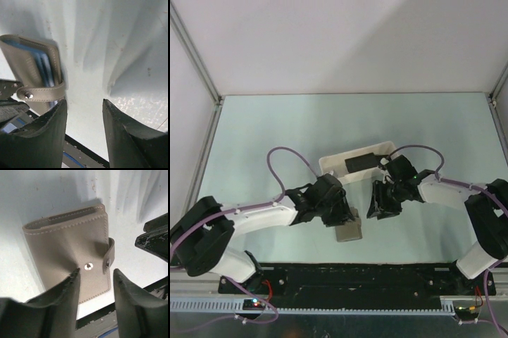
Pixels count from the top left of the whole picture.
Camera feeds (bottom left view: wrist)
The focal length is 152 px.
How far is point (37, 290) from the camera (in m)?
0.165
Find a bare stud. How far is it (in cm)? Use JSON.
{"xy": [88, 267], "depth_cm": 16.7}
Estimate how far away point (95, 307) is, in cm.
24.1
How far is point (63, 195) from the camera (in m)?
0.134
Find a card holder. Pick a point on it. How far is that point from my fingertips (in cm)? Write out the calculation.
Where the fingertips would meet: pixel (97, 272), depth ~ 14.9 cm
Card holder: pixel (68, 249), depth ~ 14.4 cm
Ahead = object depth - fingertip depth = 14.4 - 14.9 = -0.5 cm
Right of the fingertips ~ -2.7 cm
Down from the fingertips ~ -2.2 cm
Straight-line distance = sqrt(ahead**2 + right**2 + down**2) = sqrt((-0.5)**2 + (-2.7)**2 + (-2.2)**2) = 3.5 cm
